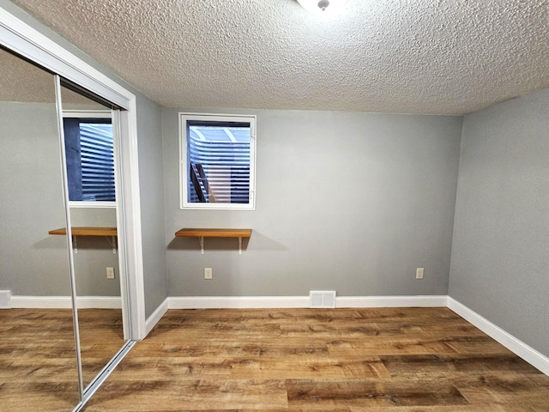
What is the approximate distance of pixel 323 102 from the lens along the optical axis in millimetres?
2104

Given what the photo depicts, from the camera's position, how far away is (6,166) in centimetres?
120

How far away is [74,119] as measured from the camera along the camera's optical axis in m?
1.45

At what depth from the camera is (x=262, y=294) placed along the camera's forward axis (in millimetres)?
2553

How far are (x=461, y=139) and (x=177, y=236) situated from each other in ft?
11.0

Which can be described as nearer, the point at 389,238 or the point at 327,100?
the point at 327,100

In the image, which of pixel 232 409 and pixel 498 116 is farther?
pixel 498 116

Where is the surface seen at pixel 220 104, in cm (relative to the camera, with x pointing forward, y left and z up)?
(221, 55, 103)

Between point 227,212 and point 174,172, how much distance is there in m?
0.73

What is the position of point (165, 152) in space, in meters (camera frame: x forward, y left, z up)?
(2.35, 1.18, 0.58)

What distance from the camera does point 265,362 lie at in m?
1.76

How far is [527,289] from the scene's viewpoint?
5.98 ft

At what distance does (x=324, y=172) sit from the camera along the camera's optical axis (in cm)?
245

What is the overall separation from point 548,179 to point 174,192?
335 cm

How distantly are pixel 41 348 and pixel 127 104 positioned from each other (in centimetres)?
193

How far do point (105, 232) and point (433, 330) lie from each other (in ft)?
10.5

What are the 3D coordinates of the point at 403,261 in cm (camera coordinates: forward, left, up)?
(256, -153, -65)

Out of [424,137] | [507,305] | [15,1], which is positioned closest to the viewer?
[15,1]

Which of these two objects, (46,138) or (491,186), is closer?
(46,138)

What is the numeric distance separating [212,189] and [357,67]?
5.78 ft

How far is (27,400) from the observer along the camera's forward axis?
4.43 feet

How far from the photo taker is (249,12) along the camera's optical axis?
1008 millimetres

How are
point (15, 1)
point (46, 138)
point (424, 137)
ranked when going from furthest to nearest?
point (424, 137) → point (46, 138) → point (15, 1)
